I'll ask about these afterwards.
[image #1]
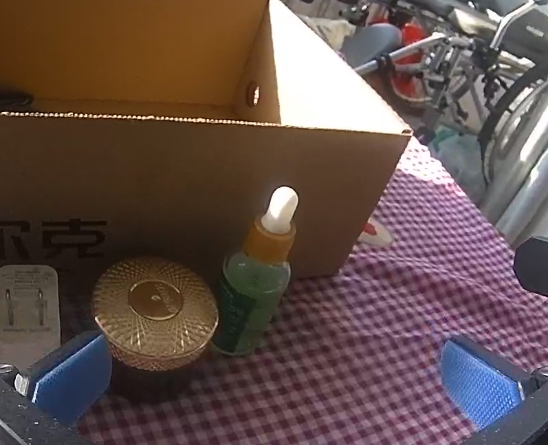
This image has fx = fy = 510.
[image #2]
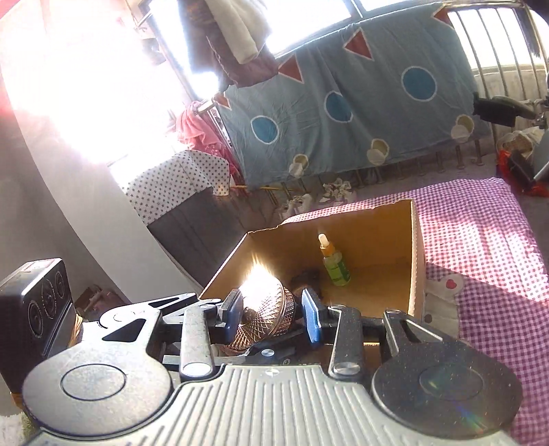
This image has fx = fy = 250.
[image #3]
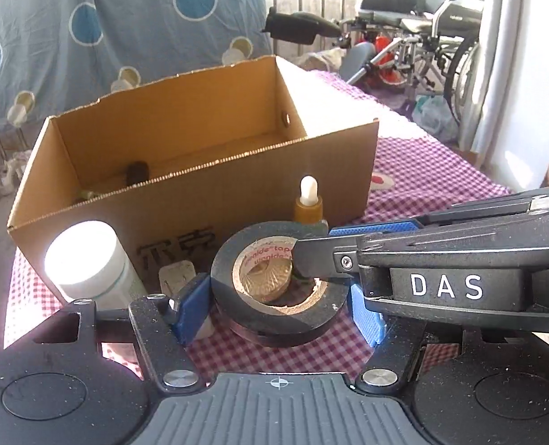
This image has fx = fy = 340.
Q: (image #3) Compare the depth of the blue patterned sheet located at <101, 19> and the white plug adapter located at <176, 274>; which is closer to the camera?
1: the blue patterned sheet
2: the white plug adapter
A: 2
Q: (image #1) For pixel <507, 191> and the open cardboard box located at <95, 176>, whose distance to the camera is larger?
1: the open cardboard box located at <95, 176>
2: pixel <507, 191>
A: 2
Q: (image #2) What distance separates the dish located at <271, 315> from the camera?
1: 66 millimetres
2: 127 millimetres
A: 2
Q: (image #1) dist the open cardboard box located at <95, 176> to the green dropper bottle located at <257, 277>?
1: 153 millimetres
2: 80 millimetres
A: 2
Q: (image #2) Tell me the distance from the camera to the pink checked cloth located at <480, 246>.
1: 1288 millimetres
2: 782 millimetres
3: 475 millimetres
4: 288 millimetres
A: 4
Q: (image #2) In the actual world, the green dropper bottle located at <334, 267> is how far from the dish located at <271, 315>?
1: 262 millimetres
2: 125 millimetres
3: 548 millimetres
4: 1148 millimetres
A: 1
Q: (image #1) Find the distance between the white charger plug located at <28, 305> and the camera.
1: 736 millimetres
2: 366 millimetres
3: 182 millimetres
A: 3
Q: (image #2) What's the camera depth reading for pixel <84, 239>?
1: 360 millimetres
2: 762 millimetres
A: 2
